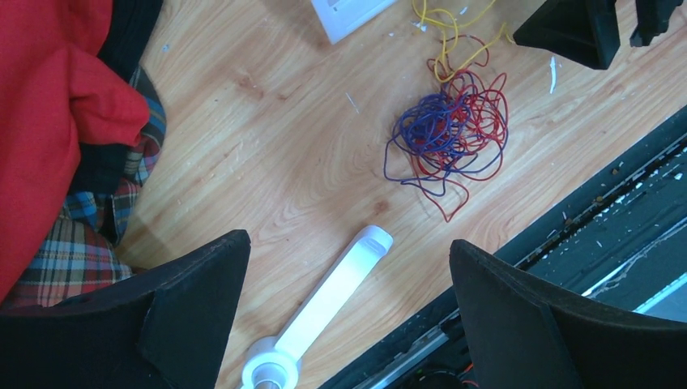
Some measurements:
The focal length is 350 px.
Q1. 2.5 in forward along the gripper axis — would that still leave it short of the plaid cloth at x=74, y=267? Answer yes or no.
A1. No.

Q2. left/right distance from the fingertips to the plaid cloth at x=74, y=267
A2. Left: 20 cm.

